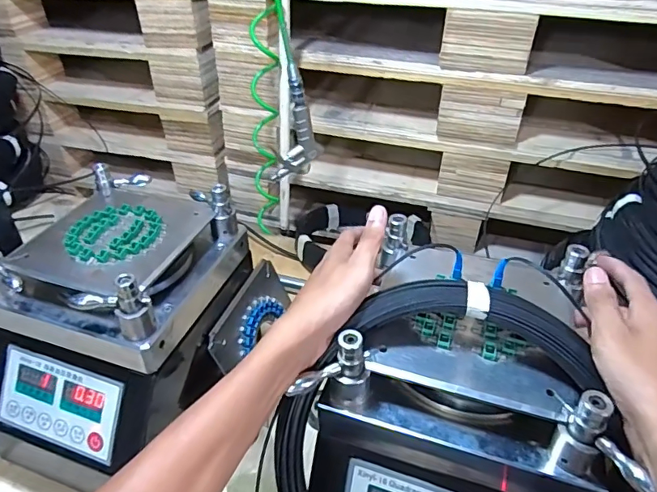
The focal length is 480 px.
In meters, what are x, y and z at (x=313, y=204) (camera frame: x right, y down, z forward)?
(-0.035, -0.101, 1.146)

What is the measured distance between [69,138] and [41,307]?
928mm

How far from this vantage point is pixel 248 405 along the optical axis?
33.9cm

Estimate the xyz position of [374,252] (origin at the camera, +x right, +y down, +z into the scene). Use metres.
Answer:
(0.040, 0.005, 0.420)

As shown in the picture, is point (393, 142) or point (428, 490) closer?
point (428, 490)

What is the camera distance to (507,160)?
87.5cm

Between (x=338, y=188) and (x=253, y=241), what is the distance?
21.1 centimetres

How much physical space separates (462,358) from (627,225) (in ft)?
1.289

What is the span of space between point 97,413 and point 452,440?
14.07 inches

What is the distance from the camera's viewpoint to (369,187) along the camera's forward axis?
1.002m

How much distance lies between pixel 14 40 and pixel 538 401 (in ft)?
4.397

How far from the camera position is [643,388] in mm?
327

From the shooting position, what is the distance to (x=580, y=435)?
13.91 inches

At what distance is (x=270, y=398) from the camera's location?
354mm

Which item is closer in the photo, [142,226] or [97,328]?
[97,328]

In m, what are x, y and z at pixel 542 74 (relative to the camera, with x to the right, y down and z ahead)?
(0.359, -0.288, 0.802)

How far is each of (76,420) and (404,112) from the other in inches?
30.04

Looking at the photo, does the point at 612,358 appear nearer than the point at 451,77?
Yes

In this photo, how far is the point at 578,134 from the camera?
0.894 metres

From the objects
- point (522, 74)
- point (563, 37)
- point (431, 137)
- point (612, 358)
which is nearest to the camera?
point (612, 358)

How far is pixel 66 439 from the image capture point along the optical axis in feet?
1.711

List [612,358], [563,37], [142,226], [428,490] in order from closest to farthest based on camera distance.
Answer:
[612,358] < [428,490] < [142,226] < [563,37]

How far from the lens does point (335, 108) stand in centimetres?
97.4
